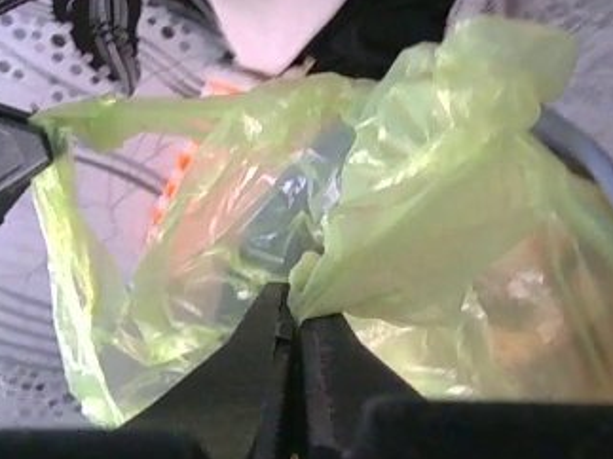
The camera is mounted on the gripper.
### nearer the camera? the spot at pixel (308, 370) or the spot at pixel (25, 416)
Comparing how far the spot at pixel (308, 370) and the spot at pixel (25, 416) are from the camera, the nearer is the spot at pixel (308, 370).

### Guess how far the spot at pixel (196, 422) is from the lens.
The estimated depth of the spot at pixel (196, 422) from the camera is 7.9 cm.

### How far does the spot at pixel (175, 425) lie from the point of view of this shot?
From where the picture was taken, the spot at pixel (175, 425) is about 7.8 cm away.

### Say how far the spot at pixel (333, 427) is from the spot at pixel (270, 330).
The distance separating the spot at pixel (333, 427) and the spot at pixel (270, 330) is roughly 3.6 cm.

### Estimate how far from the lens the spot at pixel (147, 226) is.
Looking through the camera, the spot at pixel (147, 226) is about 91.8 cm away.

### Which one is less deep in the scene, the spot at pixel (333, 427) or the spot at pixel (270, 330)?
Comparing the spot at pixel (333, 427) with the spot at pixel (270, 330), the nearer to the camera is the spot at pixel (333, 427).

